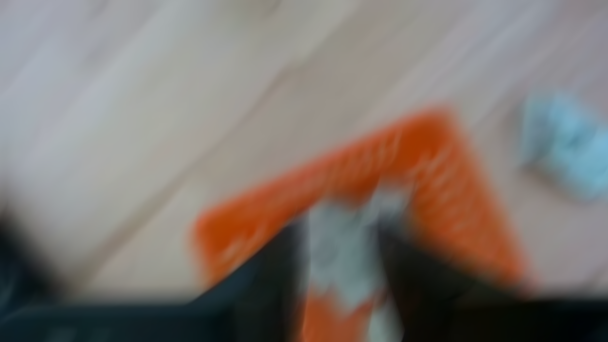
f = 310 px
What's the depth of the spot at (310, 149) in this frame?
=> Approximately 0.179 meters
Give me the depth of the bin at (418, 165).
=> Approximately 0.150 meters
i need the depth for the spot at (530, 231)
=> Approximately 0.162 meters
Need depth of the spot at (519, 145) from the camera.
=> Approximately 0.162 meters
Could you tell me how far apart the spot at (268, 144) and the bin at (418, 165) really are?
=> Approximately 0.084 meters
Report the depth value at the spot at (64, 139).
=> Approximately 0.202 meters
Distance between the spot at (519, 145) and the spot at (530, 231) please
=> Approximately 0.046 meters
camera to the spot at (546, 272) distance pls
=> Approximately 0.161 meters
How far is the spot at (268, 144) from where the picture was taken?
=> Approximately 0.182 meters
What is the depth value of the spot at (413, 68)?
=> Approximately 0.171 meters
